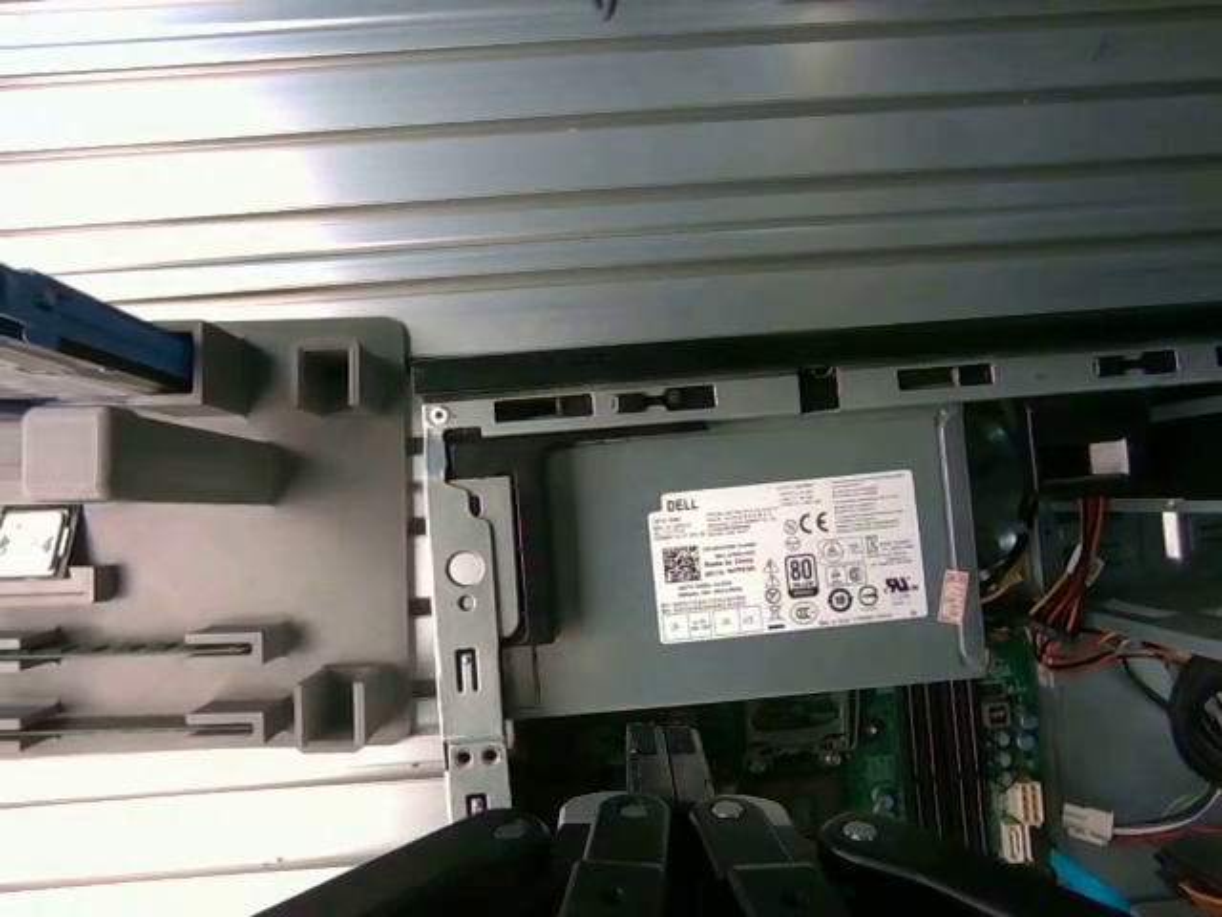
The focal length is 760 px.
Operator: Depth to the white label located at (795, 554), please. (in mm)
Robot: About 217 millimetres.
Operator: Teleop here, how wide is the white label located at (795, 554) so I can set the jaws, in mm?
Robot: About 42 millimetres.
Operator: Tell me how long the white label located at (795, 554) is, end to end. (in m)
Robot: About 0.077 metres.
